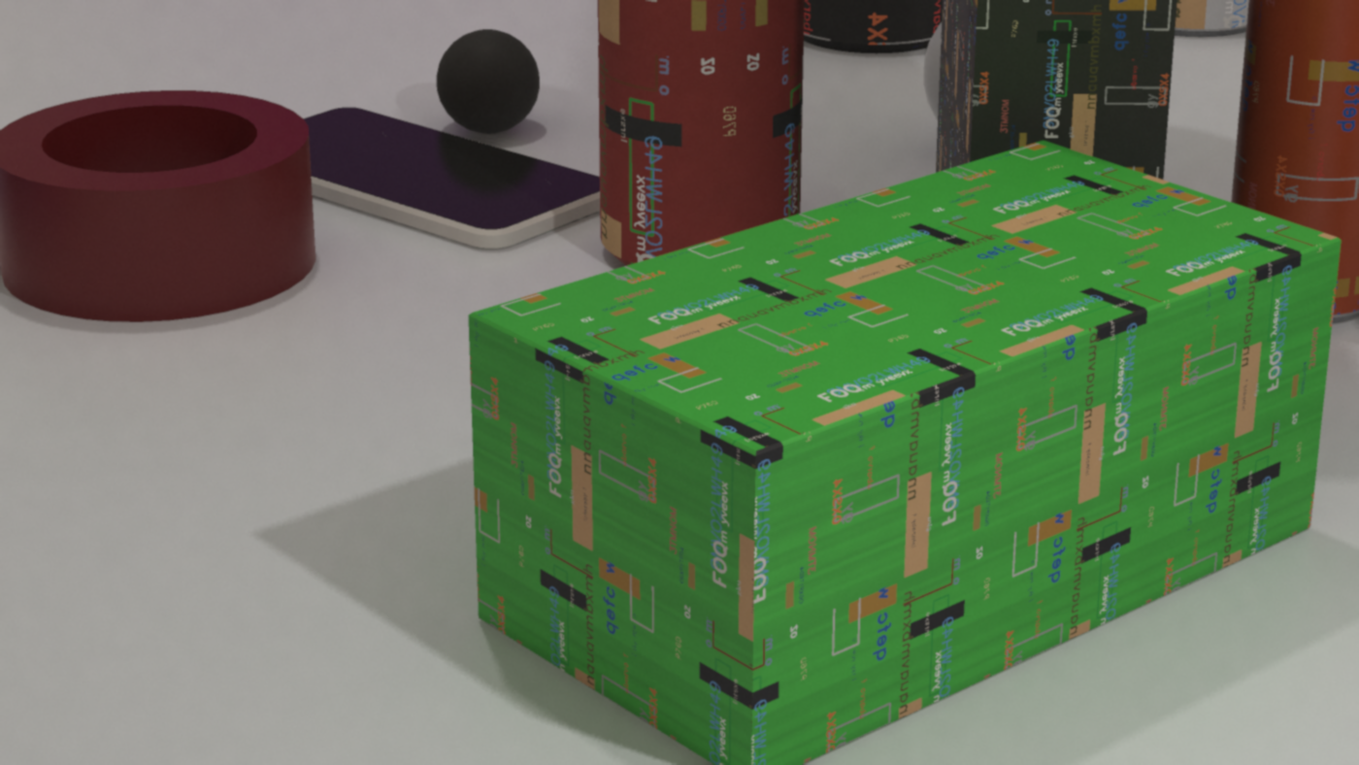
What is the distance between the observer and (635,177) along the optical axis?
0.946 m

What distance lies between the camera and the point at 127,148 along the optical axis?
0.995m

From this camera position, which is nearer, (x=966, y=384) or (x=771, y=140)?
(x=966, y=384)

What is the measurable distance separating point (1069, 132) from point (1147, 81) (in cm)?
2.9

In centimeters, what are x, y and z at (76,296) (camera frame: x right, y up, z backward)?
(-20.8, 3.0, -92.5)

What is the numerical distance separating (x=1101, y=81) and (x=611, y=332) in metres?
0.226

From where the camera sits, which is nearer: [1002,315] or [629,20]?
[1002,315]

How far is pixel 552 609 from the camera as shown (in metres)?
0.699

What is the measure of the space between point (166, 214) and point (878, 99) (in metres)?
0.363

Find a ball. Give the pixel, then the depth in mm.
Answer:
(487,81), 1086 mm

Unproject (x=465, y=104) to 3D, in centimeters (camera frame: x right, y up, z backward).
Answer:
(-8.7, 11.3, -109.1)

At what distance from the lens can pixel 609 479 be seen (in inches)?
26.13

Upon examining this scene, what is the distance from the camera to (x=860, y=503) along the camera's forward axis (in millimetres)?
645

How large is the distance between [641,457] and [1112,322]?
13.1 cm

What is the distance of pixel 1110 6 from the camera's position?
2.694 ft

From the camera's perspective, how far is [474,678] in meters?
0.702

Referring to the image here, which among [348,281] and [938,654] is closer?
[938,654]

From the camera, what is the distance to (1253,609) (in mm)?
736
